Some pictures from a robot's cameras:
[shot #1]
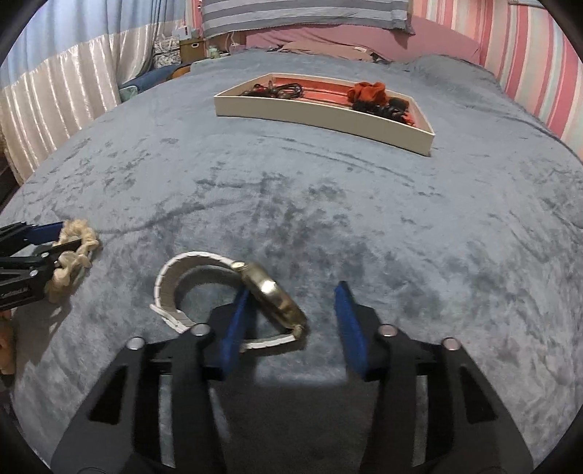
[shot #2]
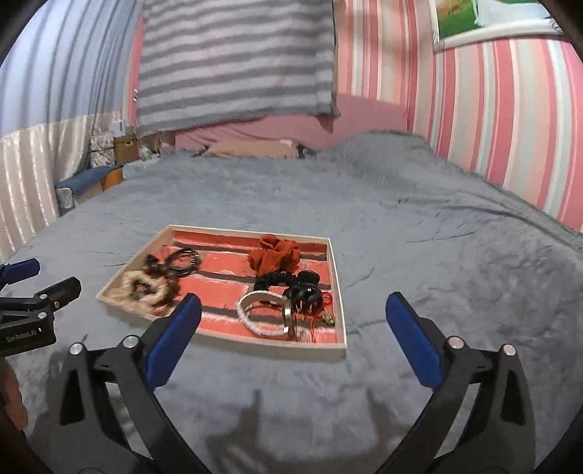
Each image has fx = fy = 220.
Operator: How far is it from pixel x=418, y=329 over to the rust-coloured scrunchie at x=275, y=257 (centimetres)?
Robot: Approximately 27.7 cm.
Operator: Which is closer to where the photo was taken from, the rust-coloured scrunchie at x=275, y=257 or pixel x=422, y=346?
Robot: Pixel x=422, y=346 is in front.
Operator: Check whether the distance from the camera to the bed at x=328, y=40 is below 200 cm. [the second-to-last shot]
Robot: Yes.
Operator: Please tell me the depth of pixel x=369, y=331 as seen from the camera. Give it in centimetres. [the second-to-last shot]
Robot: Close to 7.8 cm.
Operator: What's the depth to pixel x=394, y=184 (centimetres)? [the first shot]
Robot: 20.3 cm.
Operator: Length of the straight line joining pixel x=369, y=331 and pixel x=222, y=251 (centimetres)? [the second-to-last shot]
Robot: They're about 10.2 cm apart.
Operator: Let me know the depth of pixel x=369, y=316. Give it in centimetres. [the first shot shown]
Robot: Roughly 8.7 cm from the viewpoint.
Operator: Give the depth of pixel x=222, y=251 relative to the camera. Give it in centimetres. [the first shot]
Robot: Maybe 14.2 cm.
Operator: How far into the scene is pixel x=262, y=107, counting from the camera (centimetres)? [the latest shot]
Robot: I'd say 155.5 cm.
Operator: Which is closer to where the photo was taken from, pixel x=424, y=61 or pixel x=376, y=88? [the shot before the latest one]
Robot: Pixel x=376, y=88 is nearer the lens.
